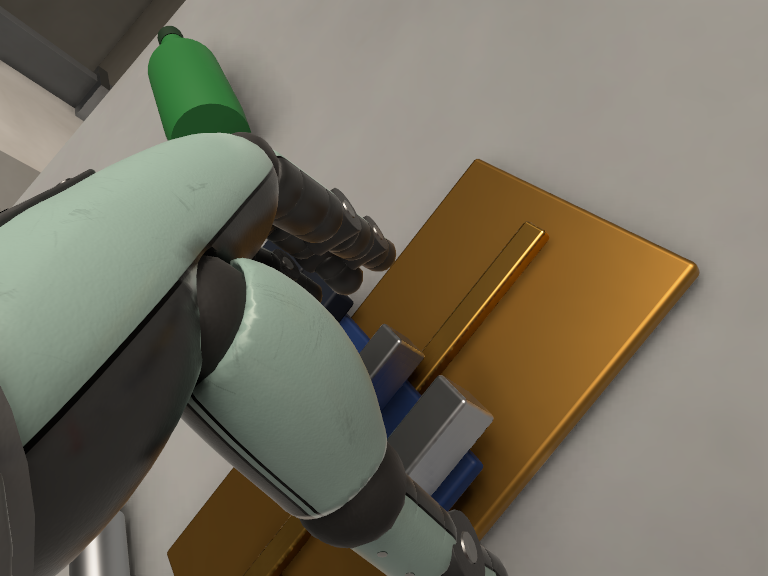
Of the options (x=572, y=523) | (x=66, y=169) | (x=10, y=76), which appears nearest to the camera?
(x=572, y=523)

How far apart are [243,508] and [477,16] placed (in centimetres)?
35.0

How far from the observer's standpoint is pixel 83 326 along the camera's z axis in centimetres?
6.5

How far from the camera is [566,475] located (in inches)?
9.36

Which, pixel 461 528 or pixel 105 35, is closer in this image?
pixel 461 528

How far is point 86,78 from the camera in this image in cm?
266.2

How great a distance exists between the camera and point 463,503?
0.248 meters

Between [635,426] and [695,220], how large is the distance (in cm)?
9.4

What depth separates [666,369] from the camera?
0.761ft

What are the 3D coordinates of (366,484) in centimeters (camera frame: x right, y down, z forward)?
(-0.3, 3.6, 10.4)

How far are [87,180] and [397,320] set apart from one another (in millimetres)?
230

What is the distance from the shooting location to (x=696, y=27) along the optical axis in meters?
0.289

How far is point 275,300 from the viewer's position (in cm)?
9.1

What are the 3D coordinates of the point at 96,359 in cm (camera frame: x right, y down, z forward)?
(-3.2, 0.8, 6.4)

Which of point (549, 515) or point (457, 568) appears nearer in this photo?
point (457, 568)

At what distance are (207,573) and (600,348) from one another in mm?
243

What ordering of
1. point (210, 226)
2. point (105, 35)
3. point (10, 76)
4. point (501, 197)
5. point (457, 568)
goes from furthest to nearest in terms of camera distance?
point (105, 35) → point (10, 76) → point (501, 197) → point (457, 568) → point (210, 226)

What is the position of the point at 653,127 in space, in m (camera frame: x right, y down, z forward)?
(0.131, -0.078, 0.281)

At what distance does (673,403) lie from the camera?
0.225m

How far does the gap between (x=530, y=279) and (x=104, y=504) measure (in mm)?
234

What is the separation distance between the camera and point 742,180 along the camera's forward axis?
245mm

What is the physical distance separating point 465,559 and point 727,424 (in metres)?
0.139

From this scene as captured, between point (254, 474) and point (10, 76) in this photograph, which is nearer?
point (254, 474)
